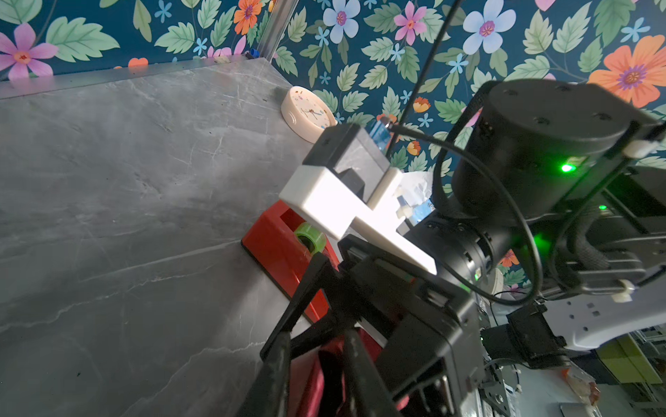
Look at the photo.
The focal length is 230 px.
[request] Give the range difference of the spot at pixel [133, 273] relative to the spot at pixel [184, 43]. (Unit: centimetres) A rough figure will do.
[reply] Around -19 centimetres.
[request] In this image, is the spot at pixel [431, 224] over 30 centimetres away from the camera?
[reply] Nope.
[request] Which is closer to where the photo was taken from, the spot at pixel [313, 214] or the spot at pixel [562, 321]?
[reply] The spot at pixel [313, 214].
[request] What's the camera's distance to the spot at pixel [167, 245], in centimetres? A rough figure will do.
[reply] Around 23 centimetres.
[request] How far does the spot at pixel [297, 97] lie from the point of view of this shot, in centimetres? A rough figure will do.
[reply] Around 50 centimetres.
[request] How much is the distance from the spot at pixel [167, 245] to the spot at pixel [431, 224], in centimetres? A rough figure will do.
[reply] Around 25 centimetres.
